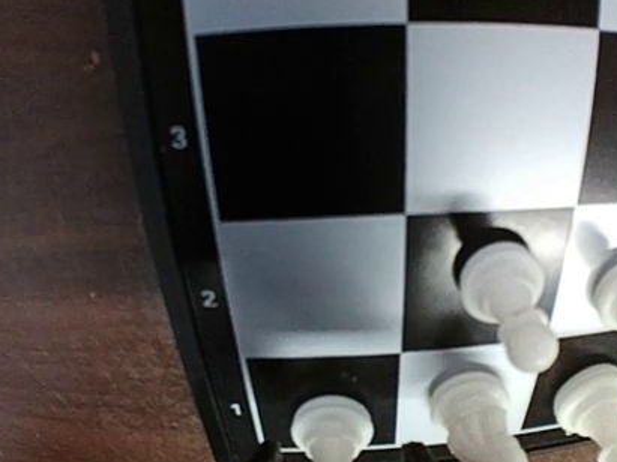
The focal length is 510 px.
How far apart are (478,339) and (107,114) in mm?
87

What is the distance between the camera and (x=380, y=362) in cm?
10.0

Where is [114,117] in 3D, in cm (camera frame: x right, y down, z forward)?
(-3.8, -2.2, 9.3)

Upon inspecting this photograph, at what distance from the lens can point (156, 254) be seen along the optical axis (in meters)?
0.090

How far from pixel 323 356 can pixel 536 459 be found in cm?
10.1

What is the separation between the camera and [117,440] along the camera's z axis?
0.144 m

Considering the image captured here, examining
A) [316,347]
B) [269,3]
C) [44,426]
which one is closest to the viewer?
[269,3]

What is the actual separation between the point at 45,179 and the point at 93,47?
3.2cm

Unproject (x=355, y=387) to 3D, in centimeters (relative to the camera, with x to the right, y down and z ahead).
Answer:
(1.0, 3.3, 10.4)

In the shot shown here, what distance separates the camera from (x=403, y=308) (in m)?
0.093

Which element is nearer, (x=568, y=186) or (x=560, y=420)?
(x=568, y=186)

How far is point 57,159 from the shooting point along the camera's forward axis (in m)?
0.098

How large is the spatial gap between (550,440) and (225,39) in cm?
12.2

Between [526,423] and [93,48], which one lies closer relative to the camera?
[93,48]

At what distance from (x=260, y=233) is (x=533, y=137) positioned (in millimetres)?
49

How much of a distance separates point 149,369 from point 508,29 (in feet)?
0.376

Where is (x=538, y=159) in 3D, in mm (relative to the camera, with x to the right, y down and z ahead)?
(38, -12, 78)

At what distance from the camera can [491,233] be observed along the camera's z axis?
3.34 inches

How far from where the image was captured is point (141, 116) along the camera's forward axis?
7.6cm

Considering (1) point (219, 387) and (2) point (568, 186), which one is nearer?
(2) point (568, 186)

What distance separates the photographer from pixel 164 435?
0.462 ft

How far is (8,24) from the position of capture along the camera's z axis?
3.28 inches

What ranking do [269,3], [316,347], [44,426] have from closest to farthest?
[269,3], [316,347], [44,426]
